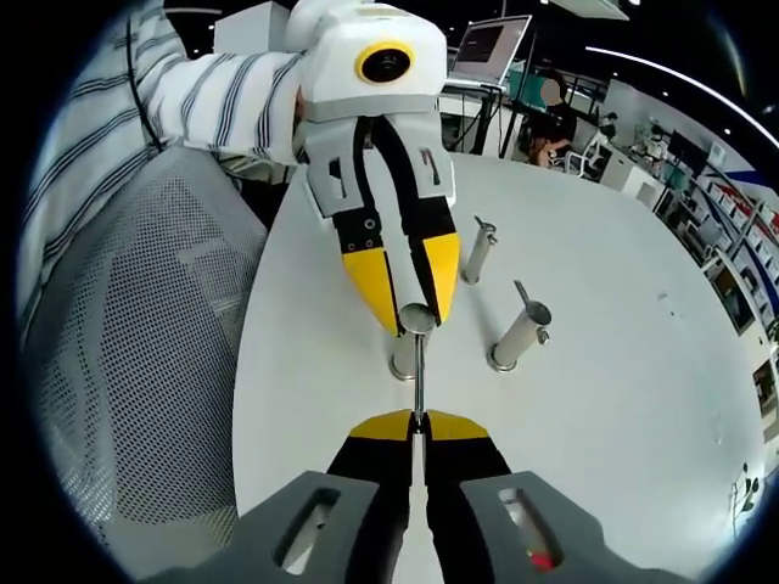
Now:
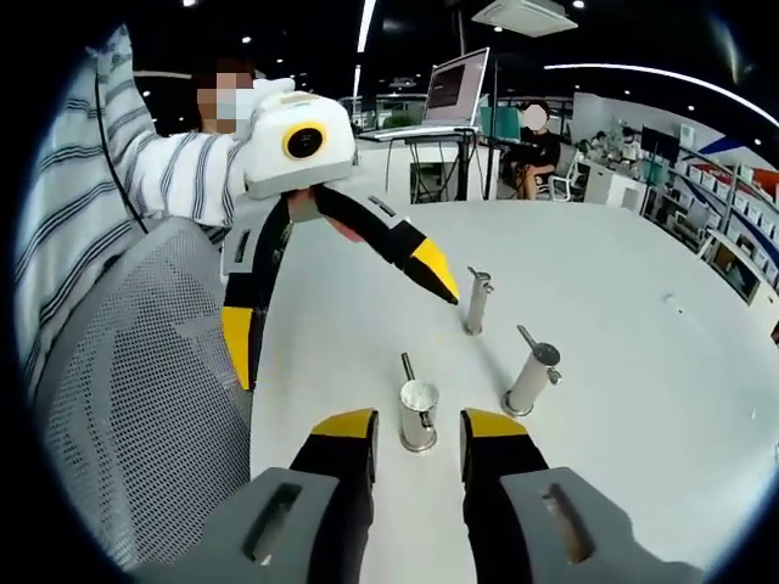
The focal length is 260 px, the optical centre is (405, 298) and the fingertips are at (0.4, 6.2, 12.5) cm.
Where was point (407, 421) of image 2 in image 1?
[399, 348]
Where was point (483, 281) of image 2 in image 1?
[488, 232]
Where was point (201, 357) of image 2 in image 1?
[196, 283]
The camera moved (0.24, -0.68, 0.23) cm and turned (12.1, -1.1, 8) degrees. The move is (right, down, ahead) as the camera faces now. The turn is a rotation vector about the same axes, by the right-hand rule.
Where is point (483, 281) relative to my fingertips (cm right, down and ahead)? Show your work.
In image 1: (488, 232)
Lens distortion: small
Without the rotation = (488, 232) rotated by (-12.1, 1.1, -8) degrees = (485, 277)
Shift in y = 277 - 281 = -4 px, too small to triangulate
Depth: about 20.2 cm
Right of the camera: about 6.2 cm
Down from the camera: about -1.4 cm
Offset = (right, down, depth) - fingertips = (6.2, -1.4, 20.2) - (0.4, 6.2, 12.5) = (5.8, -7.6, 7.7) cm
If I closed now, would that point be between the fingertips? no
